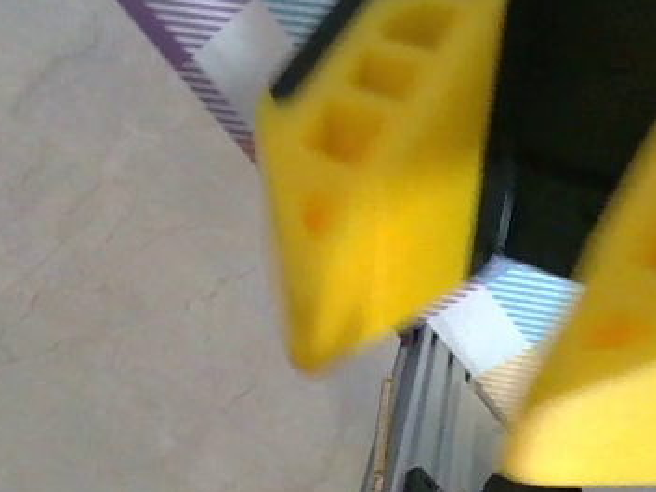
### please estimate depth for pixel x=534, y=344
Maybe 756 mm.

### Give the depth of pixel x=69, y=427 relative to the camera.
I'd estimate 355 mm.

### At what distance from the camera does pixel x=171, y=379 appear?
Looks like 429 mm.

